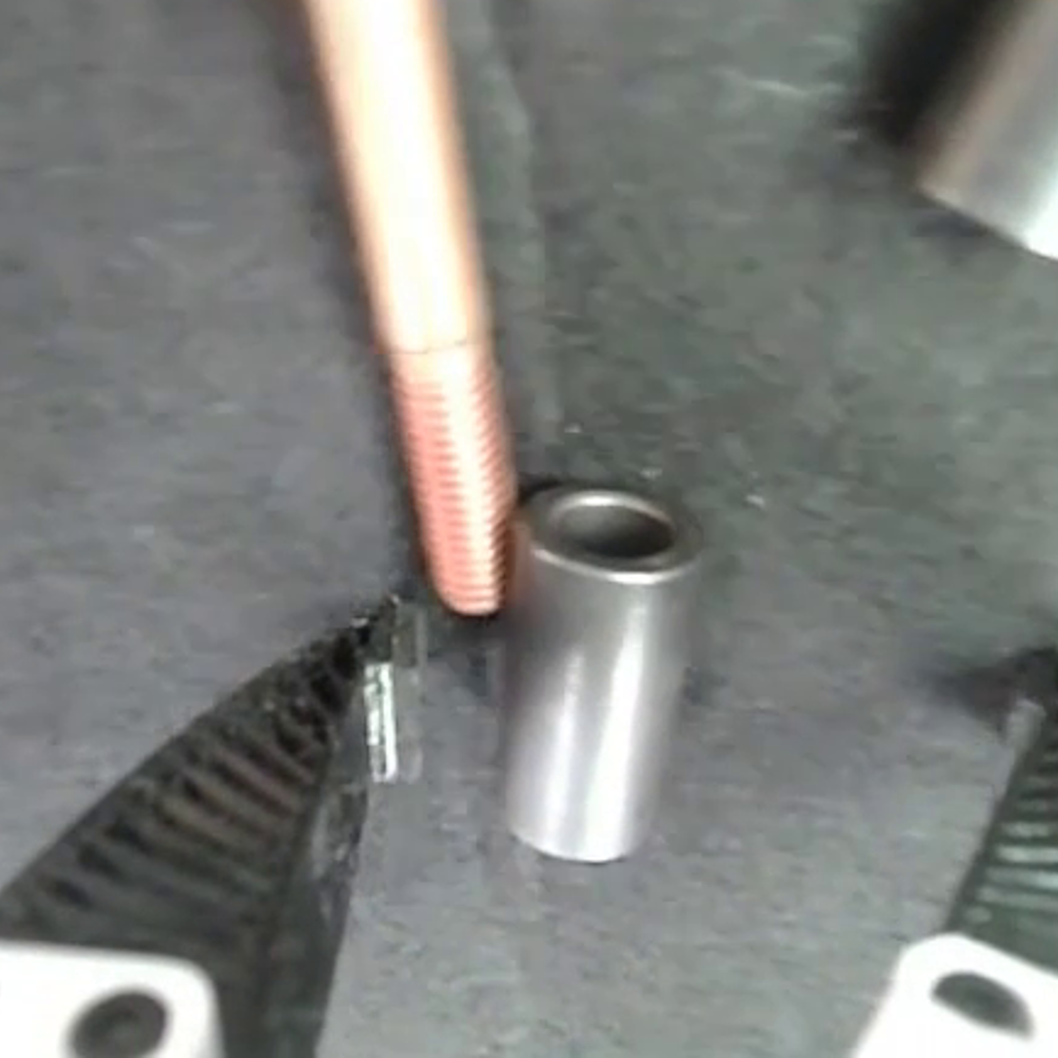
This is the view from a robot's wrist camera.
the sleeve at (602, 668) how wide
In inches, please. 0.8 in
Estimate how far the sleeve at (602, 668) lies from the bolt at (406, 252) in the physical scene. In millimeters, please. 47 mm
